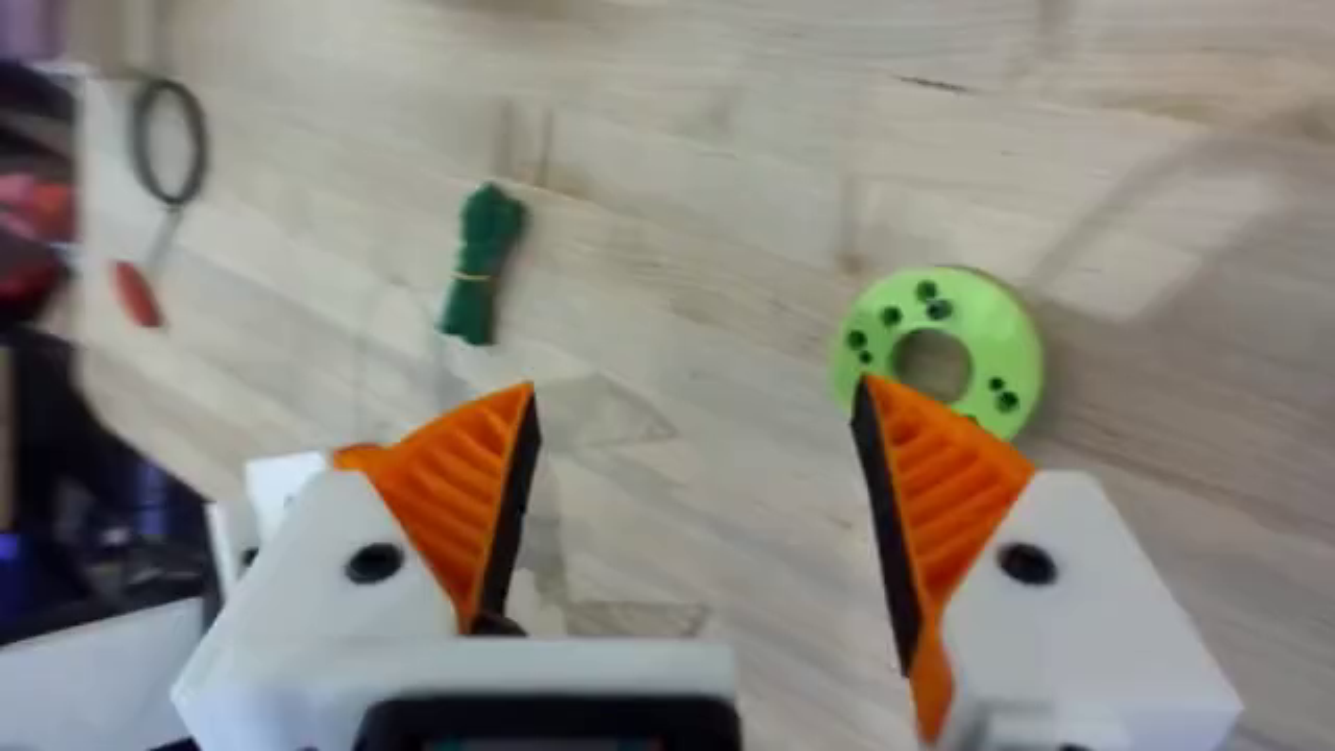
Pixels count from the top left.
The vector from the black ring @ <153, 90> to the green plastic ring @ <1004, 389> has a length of 0.729m.
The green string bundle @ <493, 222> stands 0.025m high.
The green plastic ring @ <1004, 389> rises 0.021m from the table.
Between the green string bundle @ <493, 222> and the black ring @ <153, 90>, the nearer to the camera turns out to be the green string bundle.
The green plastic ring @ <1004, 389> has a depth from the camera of 0.321m.
